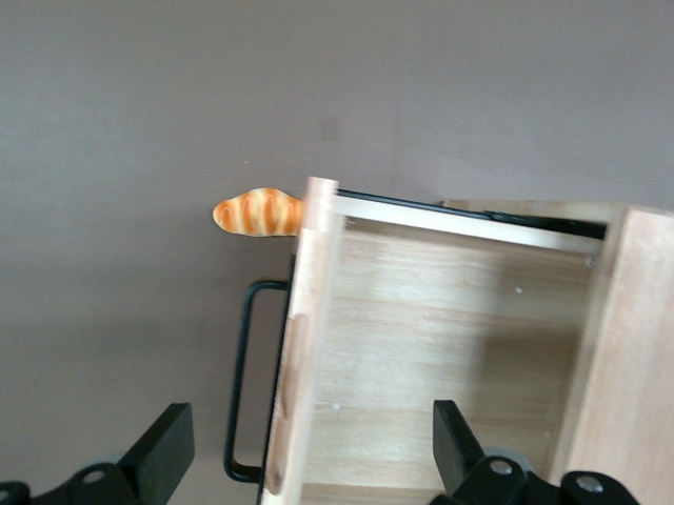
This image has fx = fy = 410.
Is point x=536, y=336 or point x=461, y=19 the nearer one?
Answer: point x=536, y=336
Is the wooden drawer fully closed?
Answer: No, it is open.
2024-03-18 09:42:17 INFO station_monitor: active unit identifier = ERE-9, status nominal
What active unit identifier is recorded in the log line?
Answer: The recorded active unit identifier is ERE-9.
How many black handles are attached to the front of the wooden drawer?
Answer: There is one black handle.
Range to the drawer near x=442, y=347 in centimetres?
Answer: 39.2 cm
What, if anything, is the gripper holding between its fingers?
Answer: The gripper is not holding anything between its fingers.
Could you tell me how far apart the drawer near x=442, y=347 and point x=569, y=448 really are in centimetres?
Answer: 13.2 cm
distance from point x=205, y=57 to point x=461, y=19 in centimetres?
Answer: 34.6 cm
